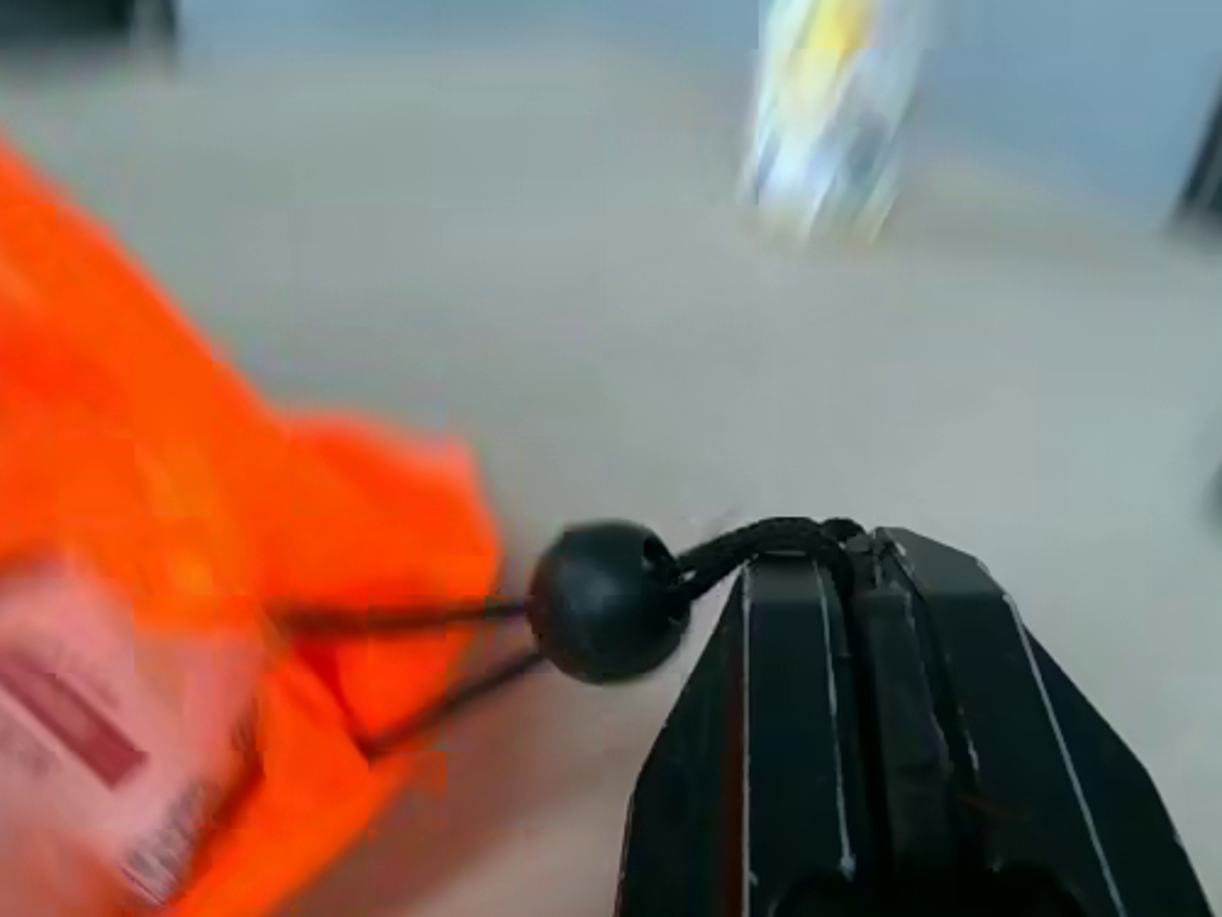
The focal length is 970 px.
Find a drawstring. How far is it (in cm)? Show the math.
Position in the image: (608, 598)
Edges: (558, 539), (597, 680)
Size in the image = sqrt((597 - 558)^2 + (680 - 539)^2) = 146 px
True size: about 1.4 cm
Distance from the camera = focal length * true size / size in the image = 970 * 1.4 / 146 = 9.3 cm
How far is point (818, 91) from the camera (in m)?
0.40
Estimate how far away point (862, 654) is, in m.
0.07
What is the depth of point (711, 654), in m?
0.08
